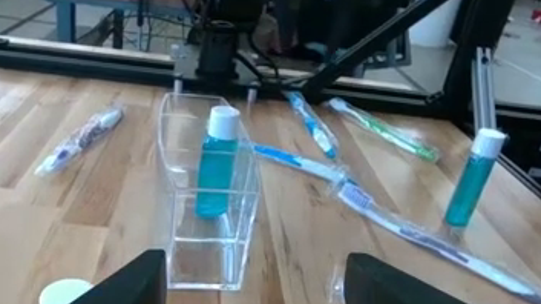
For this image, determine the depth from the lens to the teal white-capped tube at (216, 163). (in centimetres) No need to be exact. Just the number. 39
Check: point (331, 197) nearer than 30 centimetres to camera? no
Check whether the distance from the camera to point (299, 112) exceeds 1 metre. no
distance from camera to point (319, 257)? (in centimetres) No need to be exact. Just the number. 40
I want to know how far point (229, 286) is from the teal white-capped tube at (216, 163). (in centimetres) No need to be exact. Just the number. 10
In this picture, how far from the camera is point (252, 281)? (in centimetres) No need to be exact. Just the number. 36
